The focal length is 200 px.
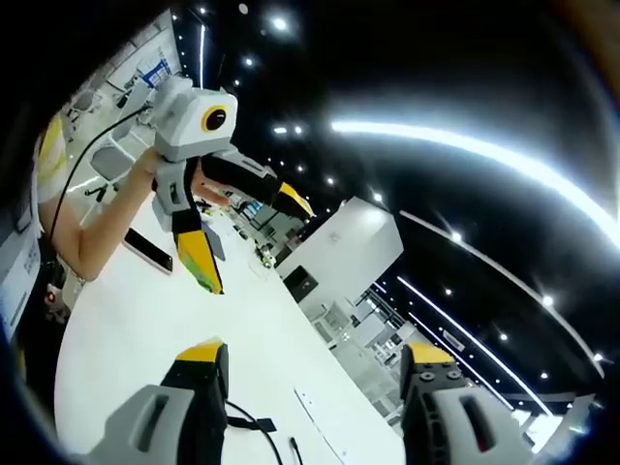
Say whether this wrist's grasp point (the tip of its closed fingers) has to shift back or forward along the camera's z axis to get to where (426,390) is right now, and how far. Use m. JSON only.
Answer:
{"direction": "back", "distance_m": 0.074}

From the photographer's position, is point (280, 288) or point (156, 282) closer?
point (156, 282)

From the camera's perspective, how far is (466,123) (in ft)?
4.722

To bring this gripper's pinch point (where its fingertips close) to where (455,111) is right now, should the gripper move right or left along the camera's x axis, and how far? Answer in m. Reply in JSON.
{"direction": "right", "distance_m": 1.554}

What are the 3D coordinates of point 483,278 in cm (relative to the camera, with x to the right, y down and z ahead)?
(309.0, 58.1, 268.6)

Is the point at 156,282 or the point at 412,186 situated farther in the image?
the point at 412,186

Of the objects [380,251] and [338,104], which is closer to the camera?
[338,104]

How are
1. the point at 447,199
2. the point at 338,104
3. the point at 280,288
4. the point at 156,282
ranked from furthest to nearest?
1. the point at 338,104
2. the point at 447,199
3. the point at 280,288
4. the point at 156,282

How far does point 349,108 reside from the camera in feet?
8.677

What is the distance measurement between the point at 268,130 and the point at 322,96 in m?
2.548

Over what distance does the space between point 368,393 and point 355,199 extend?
335.1cm

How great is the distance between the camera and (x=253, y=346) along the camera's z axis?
1.862ft

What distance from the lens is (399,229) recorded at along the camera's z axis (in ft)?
12.794

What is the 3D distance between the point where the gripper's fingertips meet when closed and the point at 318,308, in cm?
297.9

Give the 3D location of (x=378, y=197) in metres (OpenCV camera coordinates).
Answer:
(1.208, -0.905, 3.541)

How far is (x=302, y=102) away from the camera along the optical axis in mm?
3234

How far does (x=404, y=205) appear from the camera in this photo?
10.926ft

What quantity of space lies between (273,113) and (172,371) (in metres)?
5.314

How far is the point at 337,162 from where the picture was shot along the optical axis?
392.2 centimetres

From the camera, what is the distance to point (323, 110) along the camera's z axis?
3085 mm

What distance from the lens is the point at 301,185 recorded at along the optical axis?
554.2 cm

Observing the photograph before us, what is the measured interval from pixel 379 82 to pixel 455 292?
4.173 m

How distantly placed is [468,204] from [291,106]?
3.783 metres

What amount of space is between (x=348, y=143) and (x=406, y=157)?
1.166 metres

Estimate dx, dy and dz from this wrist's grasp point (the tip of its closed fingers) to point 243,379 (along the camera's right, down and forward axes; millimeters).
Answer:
(-179, 269, 273)

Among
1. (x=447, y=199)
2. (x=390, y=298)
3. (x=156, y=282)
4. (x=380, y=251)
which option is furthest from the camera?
(x=390, y=298)

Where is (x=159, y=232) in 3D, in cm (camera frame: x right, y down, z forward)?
(-52.2, -4.9, 55.1)
